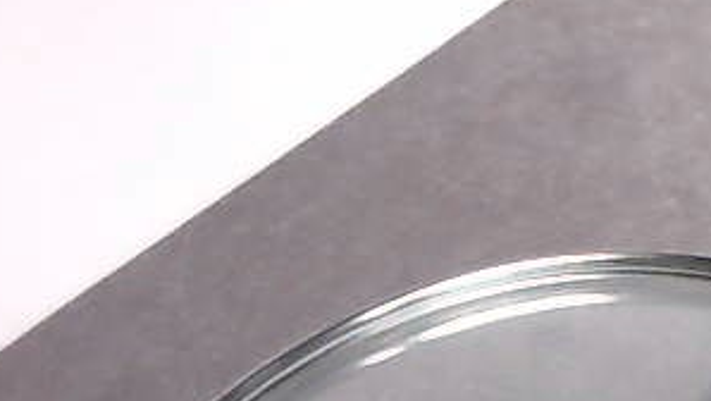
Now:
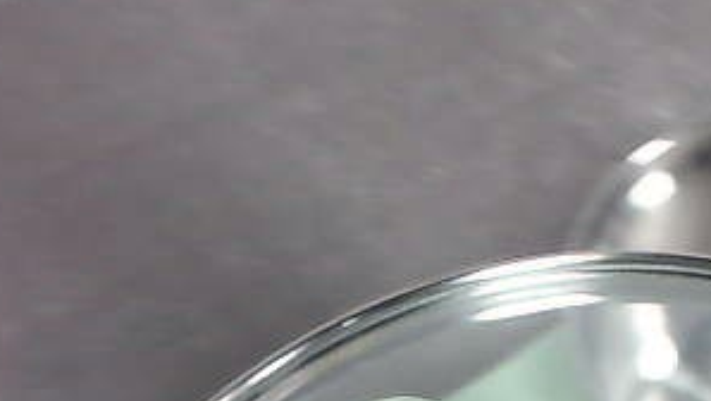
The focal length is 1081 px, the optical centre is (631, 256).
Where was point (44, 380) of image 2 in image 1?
out of view
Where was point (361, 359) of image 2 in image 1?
moved
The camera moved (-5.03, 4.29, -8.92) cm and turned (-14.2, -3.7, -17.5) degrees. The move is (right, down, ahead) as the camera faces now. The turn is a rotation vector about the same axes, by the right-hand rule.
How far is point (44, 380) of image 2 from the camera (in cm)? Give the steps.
Match in image 1: out of view, so can't triangulate
Depth by eye ≈ 43.9 cm
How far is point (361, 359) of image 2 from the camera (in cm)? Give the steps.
Match in image 1: it moved, so can't triangulate
Depth by eye ≈ 17.8 cm
